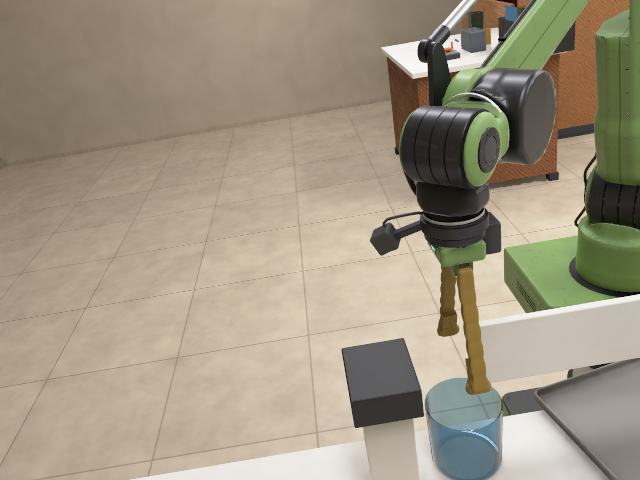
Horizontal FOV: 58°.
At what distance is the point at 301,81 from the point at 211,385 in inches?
169.10

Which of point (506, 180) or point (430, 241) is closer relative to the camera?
point (430, 241)

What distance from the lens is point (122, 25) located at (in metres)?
5.713

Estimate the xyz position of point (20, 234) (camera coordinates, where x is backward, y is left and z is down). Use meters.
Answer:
(-4.340, 2.230, -0.041)

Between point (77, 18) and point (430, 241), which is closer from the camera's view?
point (430, 241)

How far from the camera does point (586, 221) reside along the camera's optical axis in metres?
1.206

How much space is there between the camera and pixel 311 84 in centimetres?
608.5

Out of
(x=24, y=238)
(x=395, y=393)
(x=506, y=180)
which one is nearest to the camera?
(x=395, y=393)

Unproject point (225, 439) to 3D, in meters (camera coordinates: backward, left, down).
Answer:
(-2.127, 0.345, 0.728)

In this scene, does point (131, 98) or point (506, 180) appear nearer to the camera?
point (506, 180)

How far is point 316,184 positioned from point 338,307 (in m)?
1.691

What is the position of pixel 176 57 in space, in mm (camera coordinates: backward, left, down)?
(-5877, 1447, -1840)

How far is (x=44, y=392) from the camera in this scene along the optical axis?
2552 millimetres

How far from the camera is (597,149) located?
1.088m

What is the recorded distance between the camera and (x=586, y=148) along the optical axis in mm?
4115

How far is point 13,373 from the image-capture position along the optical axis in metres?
2.720

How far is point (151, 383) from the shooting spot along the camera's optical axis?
2.490m

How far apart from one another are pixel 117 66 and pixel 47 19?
0.748 meters

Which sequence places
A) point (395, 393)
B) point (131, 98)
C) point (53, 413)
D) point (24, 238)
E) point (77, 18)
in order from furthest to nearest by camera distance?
point (131, 98)
point (77, 18)
point (24, 238)
point (53, 413)
point (395, 393)

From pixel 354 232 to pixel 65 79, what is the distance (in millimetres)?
4001

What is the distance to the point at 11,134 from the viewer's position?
6.098 metres

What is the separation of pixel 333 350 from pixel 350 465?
5.455 feet

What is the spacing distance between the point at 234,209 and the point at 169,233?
1.596 feet
